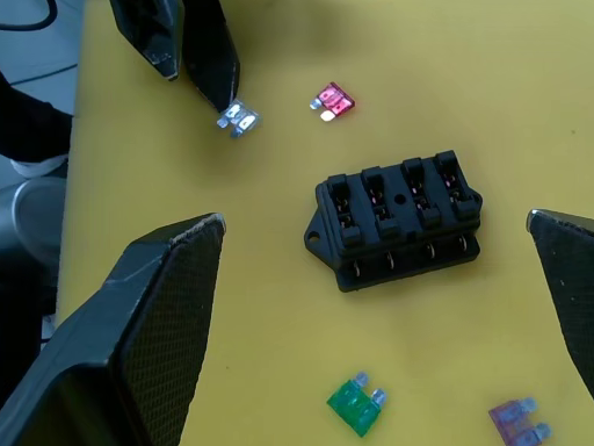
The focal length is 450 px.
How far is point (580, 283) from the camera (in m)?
0.084
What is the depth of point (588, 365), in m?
0.082
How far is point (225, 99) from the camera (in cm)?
22.9
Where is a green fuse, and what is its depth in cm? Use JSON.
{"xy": [355, 403], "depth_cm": 17.3}
